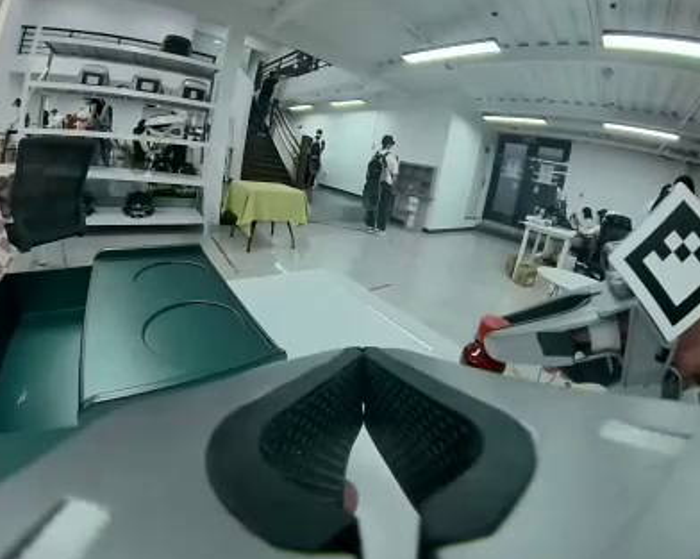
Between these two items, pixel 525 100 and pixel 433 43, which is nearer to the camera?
pixel 433 43

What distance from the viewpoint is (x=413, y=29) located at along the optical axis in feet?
7.695

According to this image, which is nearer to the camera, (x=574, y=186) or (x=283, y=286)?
(x=283, y=286)

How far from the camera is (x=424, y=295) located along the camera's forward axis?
100.29 inches

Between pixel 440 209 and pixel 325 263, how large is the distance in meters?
3.222

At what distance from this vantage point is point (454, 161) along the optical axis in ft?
15.453

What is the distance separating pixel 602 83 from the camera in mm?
2158

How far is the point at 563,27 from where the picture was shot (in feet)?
4.911

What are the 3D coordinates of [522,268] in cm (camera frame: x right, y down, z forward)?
(231.3, -6.8, 326.3)

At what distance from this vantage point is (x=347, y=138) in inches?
221.82

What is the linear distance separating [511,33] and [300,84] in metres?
4.664

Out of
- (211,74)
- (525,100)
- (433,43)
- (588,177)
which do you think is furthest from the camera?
(588,177)

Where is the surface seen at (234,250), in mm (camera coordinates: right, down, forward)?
(-1178, -264, 2653)

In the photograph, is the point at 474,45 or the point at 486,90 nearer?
the point at 474,45

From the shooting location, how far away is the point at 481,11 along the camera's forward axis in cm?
171.2

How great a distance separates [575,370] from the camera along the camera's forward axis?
17.4 cm

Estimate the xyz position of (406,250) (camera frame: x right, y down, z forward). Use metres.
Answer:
(0.796, -0.394, 3.758)

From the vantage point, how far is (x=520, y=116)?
3.851 m

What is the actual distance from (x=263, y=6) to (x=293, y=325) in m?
4.006

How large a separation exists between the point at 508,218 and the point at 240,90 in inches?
258.81

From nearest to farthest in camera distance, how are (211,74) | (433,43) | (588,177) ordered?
(211,74), (433,43), (588,177)

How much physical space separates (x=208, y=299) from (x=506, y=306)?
2.982 m

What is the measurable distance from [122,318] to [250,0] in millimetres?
3998
